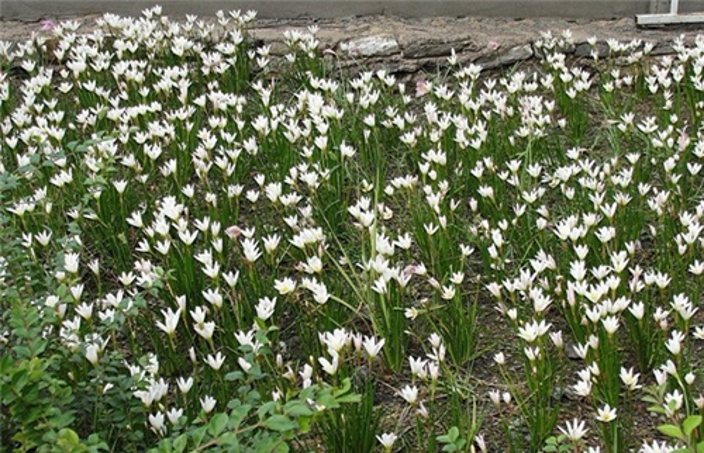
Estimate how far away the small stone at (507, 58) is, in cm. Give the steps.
Endpoints: (480, 65), (532, 49)
True size ≈ 35.1 cm
Size in pixels = sqrt((532 - 480)^2 + (65 - 49)^2) = 54 px
Focal length ≈ 910 px
Depth = focal length * true size / size in pixels = 910 * 35.1 / 54 = 591.5 cm
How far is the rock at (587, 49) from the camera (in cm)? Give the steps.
Endpoints: (574, 49), (609, 48)
True size ≈ 22.5 cm
Size in pixels = sqrt((609 - 574)^2 + (49 - 48)^2) = 35 px
Depth = focal length * true size / size in pixels = 910 * 22.5 / 35 = 585.0 cm
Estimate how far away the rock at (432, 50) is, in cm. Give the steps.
Endpoints: (406, 51), (468, 45)
True size ≈ 41.3 cm
Size in pixels = sqrt((468 - 406)^2 + (51 - 45)^2) = 62 px
Depth = focal length * true size / size in pixels = 910 * 41.3 / 62 = 606.2 cm
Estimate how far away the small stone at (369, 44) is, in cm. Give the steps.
Endpoints: (339, 48), (398, 44)
True size ≈ 38.5 cm
Size in pixels = sqrt((398 - 339)^2 + (48 - 44)^2) = 59 px
Depth = focal length * true size / size in pixels = 910 * 38.5 / 59 = 593.8 cm
